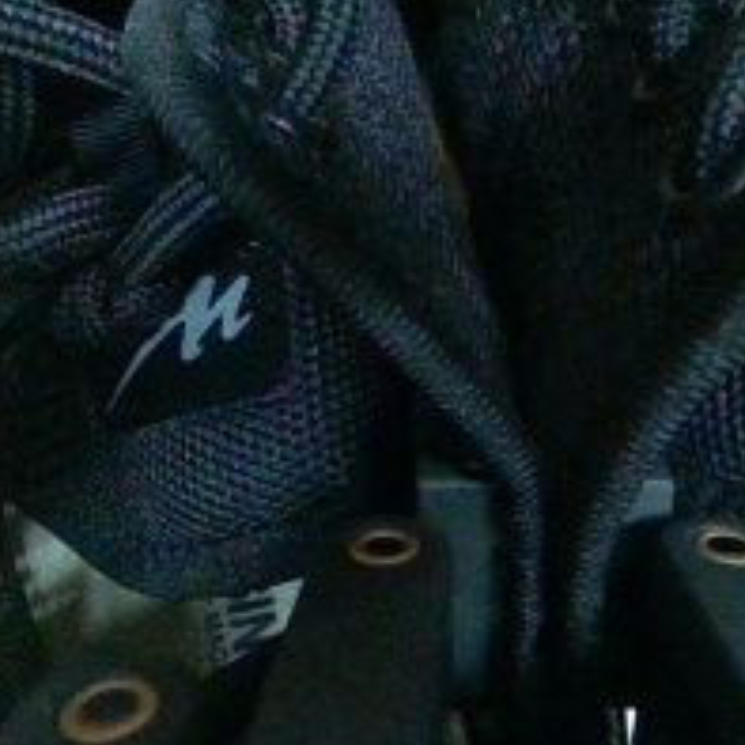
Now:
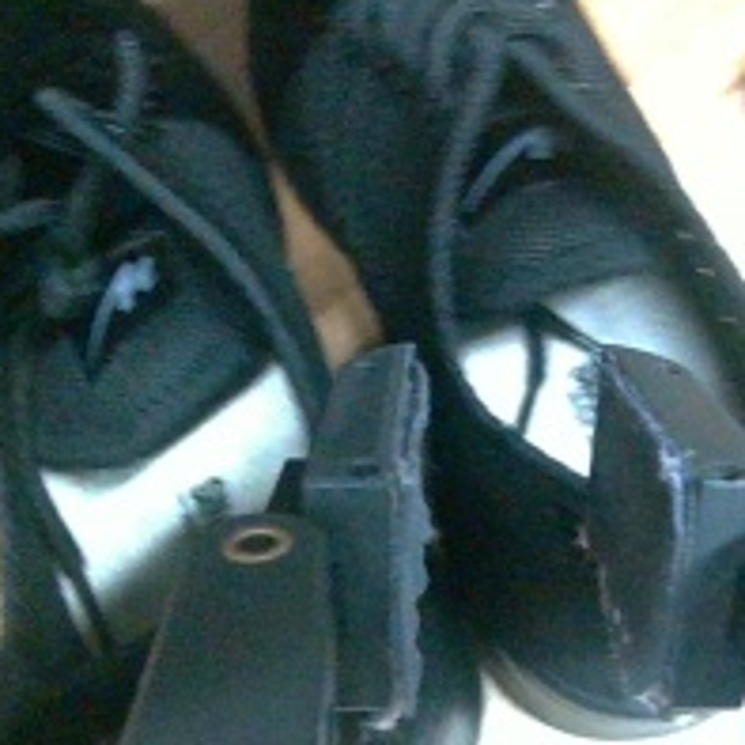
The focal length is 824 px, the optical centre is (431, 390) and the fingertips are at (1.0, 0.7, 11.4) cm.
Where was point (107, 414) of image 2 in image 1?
[123, 504]
